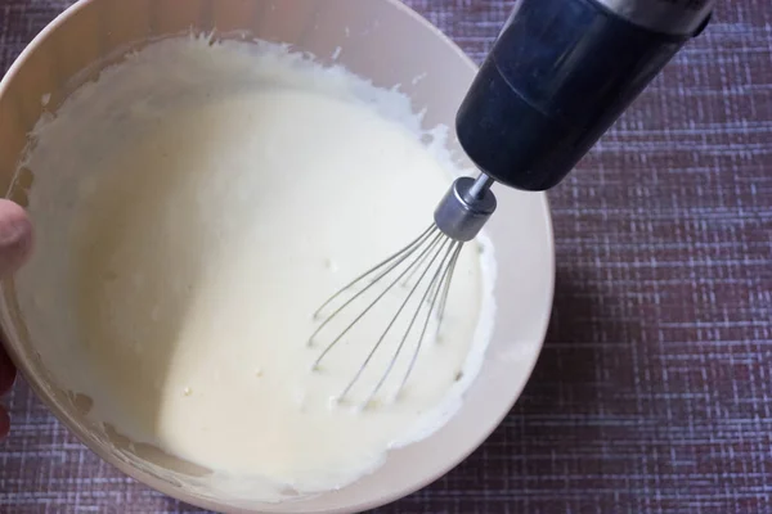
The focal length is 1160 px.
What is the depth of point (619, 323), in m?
0.49
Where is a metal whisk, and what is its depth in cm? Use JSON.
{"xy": [407, 267], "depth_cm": 47.7}
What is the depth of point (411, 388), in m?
0.48
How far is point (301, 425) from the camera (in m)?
0.47
